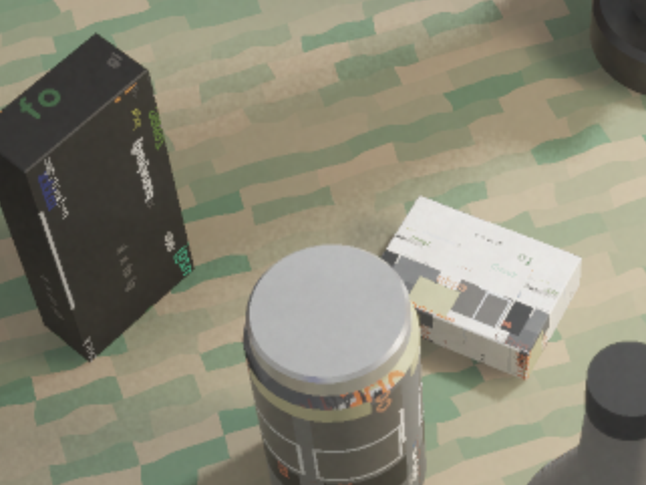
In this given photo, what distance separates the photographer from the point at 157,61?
1138 millimetres

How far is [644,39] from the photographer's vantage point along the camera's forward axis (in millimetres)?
1074

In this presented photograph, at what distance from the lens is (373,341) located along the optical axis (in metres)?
0.832

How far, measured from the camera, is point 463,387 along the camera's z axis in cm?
99.2

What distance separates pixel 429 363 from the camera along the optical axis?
1002 mm

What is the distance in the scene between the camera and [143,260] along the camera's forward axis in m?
1.001

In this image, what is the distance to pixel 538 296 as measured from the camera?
0.988 meters

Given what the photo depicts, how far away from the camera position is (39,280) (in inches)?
38.64
